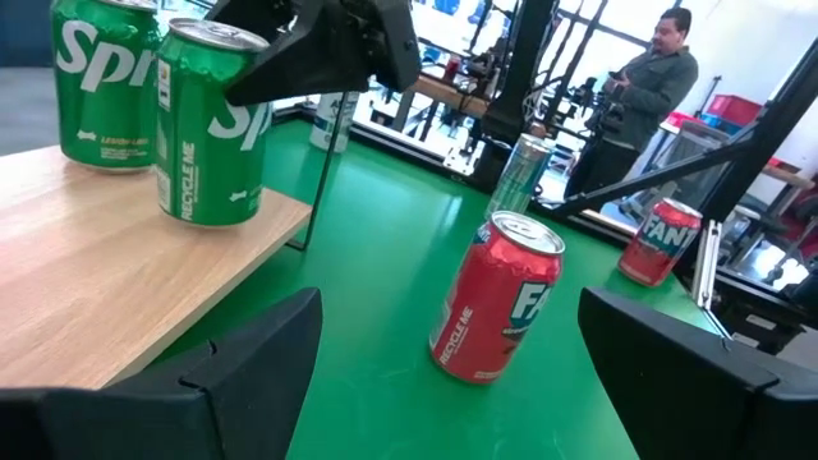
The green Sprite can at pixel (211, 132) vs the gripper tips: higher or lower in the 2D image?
In the 2D image, the green Sprite can at pixel (211, 132) appears higher than the gripper tips.
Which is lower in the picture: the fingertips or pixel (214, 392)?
Pixel (214, 392) is lower in the picture.
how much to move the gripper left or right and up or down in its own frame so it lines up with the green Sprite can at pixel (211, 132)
Move the gripper 0.134m left and 0.028m up.
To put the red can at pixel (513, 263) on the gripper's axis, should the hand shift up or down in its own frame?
Move the gripper down.
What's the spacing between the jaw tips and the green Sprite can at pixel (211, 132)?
Close to 0.213m.
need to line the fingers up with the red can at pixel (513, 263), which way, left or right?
Right.
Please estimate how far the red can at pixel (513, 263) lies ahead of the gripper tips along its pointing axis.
Still 0.160m.
